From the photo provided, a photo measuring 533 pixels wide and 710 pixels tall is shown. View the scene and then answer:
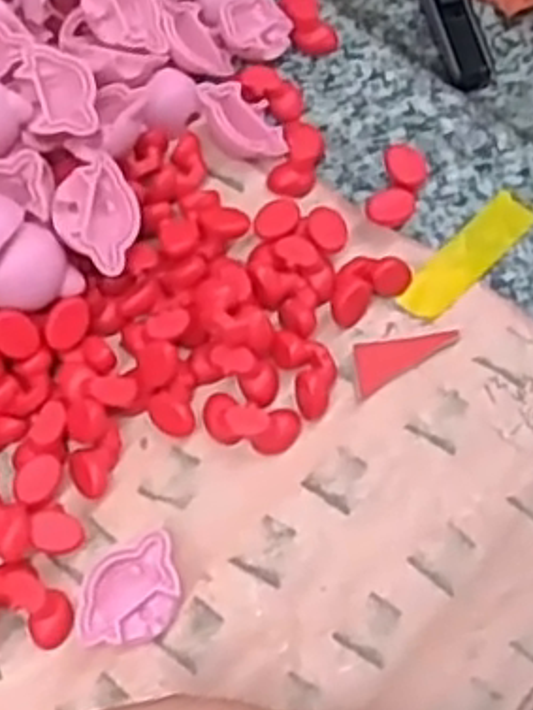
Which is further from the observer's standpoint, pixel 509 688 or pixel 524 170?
pixel 524 170

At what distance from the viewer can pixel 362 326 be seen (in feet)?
1.25

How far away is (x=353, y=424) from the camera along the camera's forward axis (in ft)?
1.20

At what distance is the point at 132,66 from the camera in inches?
15.44

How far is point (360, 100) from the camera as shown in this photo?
420 mm

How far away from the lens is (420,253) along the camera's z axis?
1.288 ft

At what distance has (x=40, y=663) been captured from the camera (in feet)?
1.13

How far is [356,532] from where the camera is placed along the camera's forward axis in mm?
354

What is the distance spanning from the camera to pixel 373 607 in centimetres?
34.6

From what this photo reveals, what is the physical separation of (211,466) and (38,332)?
0.07 m

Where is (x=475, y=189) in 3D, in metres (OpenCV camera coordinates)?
(0.077, -0.061, 0.404)

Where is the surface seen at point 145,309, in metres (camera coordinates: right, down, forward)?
(-0.041, -0.015, 0.377)

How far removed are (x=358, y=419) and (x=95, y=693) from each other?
0.390 ft

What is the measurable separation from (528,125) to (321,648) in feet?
0.70

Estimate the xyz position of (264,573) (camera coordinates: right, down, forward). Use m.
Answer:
(0.000, 0.069, 0.350)

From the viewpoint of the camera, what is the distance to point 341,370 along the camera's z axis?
1.221 ft

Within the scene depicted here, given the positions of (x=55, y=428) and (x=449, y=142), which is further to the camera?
(x=449, y=142)

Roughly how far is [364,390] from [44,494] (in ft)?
0.35

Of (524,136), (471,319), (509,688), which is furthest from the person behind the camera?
(524,136)

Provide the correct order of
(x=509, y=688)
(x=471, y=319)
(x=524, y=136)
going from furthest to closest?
1. (x=524, y=136)
2. (x=471, y=319)
3. (x=509, y=688)

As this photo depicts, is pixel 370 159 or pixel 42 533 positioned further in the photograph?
pixel 370 159

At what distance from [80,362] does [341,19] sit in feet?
0.58

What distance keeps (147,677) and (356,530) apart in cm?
7.8
